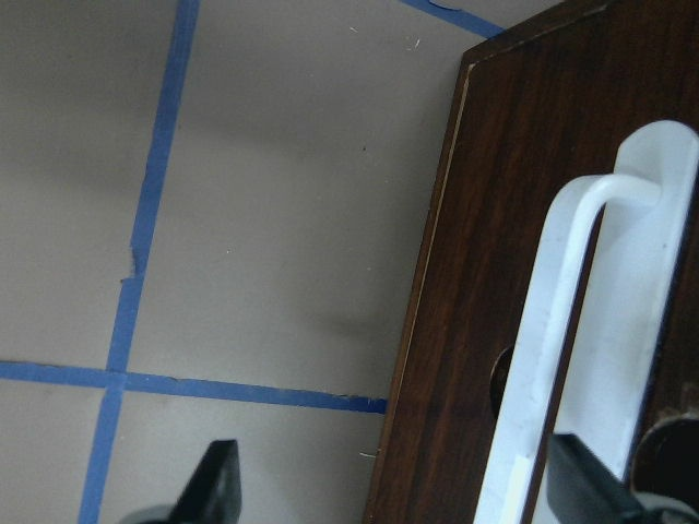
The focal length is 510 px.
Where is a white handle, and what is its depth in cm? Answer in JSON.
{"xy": [647, 193], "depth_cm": 15.4}
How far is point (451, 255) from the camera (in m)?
0.280
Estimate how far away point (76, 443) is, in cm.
26.3
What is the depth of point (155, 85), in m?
0.255
